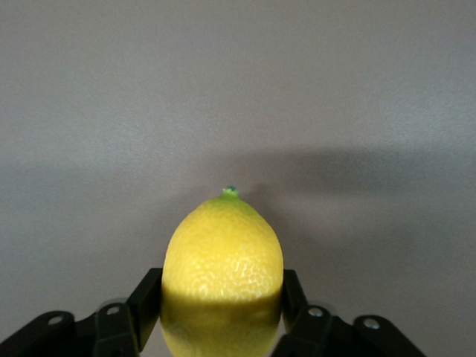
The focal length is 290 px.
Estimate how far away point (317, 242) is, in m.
0.20
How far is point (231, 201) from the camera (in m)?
0.15
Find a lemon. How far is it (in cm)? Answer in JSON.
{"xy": [220, 308], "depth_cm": 11.9}
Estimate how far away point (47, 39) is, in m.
0.19
